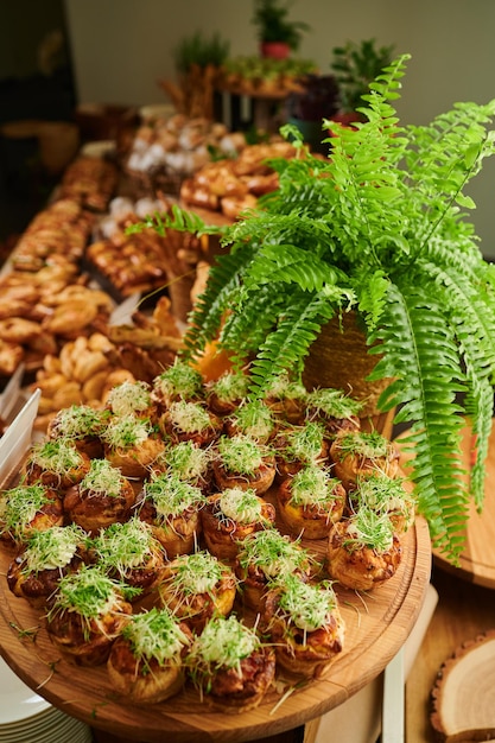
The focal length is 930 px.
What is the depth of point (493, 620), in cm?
112.1
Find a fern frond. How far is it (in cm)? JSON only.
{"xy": [427, 408], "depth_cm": 80.4}
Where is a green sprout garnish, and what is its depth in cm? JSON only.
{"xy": [89, 595], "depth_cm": 75.9}
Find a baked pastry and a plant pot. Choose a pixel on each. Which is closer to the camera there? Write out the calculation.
Baked pastry: at (304, 626), depth: about 75.1 cm
Plant pot: at (348, 369), depth: about 98.4 cm
Depths: 75.1 < 98.4
Closer to the camera: baked pastry
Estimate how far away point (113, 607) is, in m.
0.767
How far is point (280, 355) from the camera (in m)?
0.856
